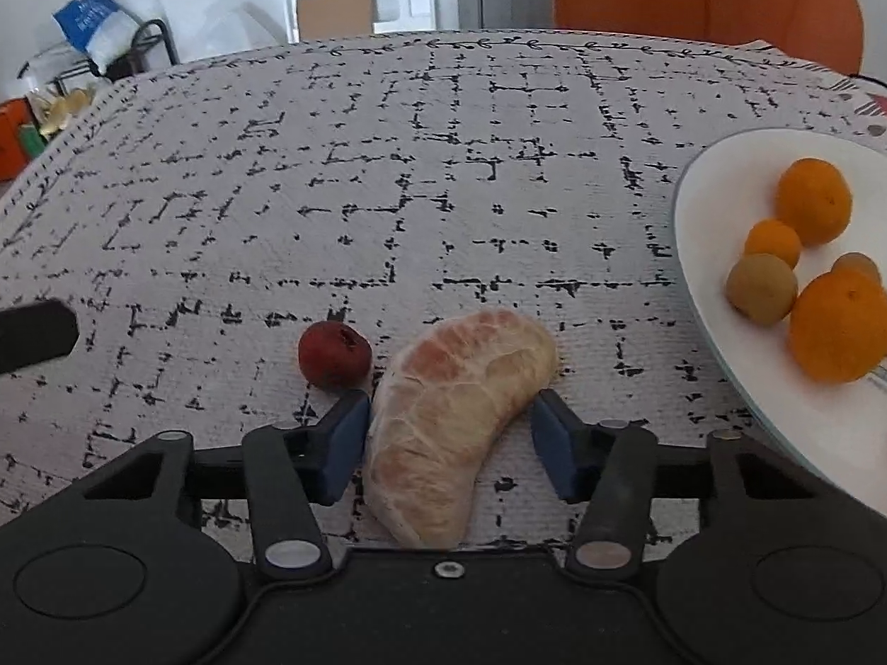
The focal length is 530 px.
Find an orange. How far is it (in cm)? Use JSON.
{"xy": [814, 196], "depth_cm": 18.7}
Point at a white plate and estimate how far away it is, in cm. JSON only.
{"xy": [845, 433], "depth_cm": 14.3}
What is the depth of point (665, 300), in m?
0.195
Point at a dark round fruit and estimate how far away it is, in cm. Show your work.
Position in the image: (334, 356)
Edge pixels: (298, 354), (372, 354)
Apparent span = 372 - 298 = 74 px
True span ≈ 2.5 cm
Distance from the camera = focal length × true span / apparent span = 530 × 2.5 / 74 = 17.9 cm
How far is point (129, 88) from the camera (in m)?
0.397
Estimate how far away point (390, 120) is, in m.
0.296
